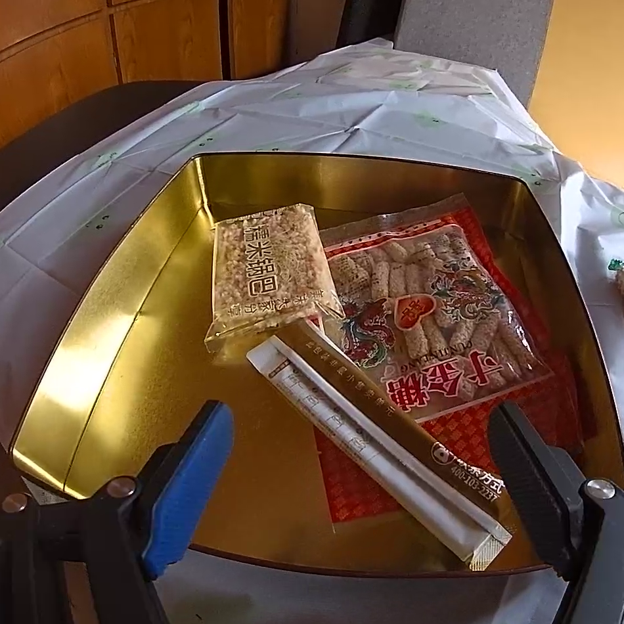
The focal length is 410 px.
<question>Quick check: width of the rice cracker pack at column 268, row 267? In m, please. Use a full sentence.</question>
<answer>A grasp on the rice cracker pack at column 268, row 267 requires a jaw opening of about 0.08 m.</answer>
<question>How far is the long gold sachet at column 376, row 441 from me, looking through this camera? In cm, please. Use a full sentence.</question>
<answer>The camera sees the long gold sachet at column 376, row 441 at a depth of 18 cm.</answer>
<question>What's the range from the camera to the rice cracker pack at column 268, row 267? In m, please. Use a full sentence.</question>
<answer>Relative to the camera, the rice cracker pack at column 268, row 267 sits at a depth of 0.25 m.</answer>
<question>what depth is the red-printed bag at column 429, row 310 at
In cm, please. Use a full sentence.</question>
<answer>The estimated depth of the red-printed bag at column 429, row 310 from the camera is 24 cm.</answer>
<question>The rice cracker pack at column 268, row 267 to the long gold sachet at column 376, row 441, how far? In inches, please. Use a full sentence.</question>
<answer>The straight-line distance between the rice cracker pack at column 268, row 267 and the long gold sachet at column 376, row 441 is 5 in.</answer>
